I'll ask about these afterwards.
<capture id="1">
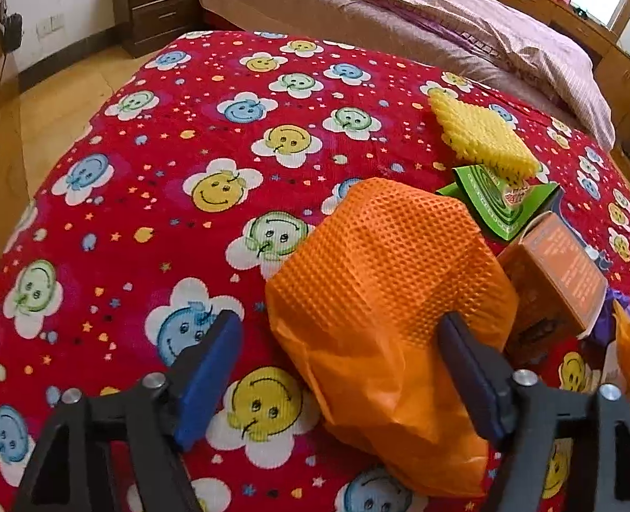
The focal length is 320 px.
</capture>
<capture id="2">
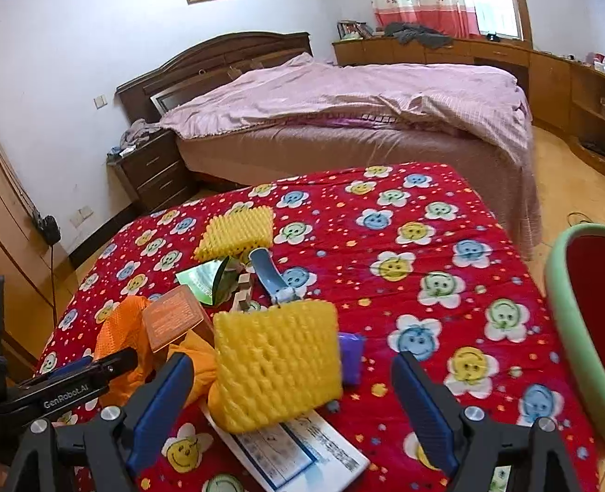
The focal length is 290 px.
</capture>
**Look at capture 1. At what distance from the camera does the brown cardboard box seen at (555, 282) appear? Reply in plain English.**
About 0.098 metres.

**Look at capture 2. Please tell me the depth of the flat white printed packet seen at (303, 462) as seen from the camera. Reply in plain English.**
Approximately 0.112 metres.

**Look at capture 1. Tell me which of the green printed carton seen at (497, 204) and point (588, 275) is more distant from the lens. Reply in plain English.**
Farther: the green printed carton seen at (497, 204)

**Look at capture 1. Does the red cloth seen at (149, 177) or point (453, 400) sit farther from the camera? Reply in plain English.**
The farther one is the red cloth seen at (149, 177).

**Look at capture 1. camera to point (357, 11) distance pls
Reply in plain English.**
Its depth is about 0.779 metres.

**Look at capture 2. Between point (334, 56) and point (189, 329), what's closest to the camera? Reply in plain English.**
Point (189, 329), I think.

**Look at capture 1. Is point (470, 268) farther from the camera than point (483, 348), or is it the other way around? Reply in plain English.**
My answer is point (470, 268).

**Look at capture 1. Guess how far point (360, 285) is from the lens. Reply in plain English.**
Estimated at 0.101 metres.

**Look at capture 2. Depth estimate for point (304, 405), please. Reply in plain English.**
Approximately 0.118 metres.

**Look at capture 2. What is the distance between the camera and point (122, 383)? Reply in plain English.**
Estimated at 0.172 metres.

